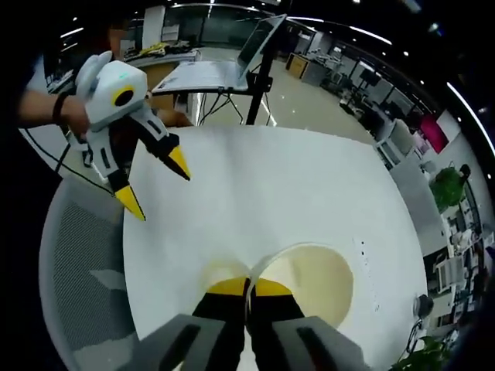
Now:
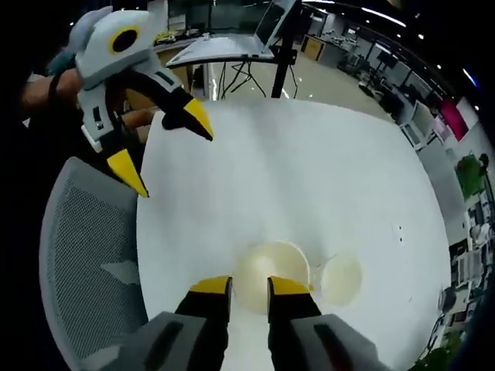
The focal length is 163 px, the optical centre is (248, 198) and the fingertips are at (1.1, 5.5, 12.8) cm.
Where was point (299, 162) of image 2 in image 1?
[267, 187]
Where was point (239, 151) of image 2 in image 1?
[213, 179]
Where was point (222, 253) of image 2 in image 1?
[197, 266]
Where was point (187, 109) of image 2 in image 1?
[171, 156]
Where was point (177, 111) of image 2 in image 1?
[163, 157]
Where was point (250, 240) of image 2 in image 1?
[222, 255]
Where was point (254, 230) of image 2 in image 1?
[224, 247]
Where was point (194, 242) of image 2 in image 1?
[173, 256]
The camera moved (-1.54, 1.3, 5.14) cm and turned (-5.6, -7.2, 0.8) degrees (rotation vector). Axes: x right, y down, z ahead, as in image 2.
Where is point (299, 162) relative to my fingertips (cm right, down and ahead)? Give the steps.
Match in image 1: (267, 187)
Lens distortion: too large to triangulate
Depth ≈ 33.9 cm
Right of the camera ≈ 11.3 cm
Down from the camera ≈ -7.8 cm
From the fingertips = (right, down, depth) - fingertips = (11.3, -7.8, 33.9) - (1.1, 5.5, 12.8) = (10.2, -13.3, 21.1) cm
If I closed now, would that point be between the fingertips? no
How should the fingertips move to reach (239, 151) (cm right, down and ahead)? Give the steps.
Match in image 1: (213, 179)
Lens distortion: too large to triangulate
Depth ≈ 33.4 cm
Right of the camera ≈ -1.8 cm
Down from the camera ≈ -9.8 cm
From the fingertips = (right, down, depth) - fingertips = (-1.8, -9.8, 33.4) - (1.1, 5.5, 12.8) = (-2.9, -15.3, 20.6) cm
If I closed now, would that point be between the fingertips? no
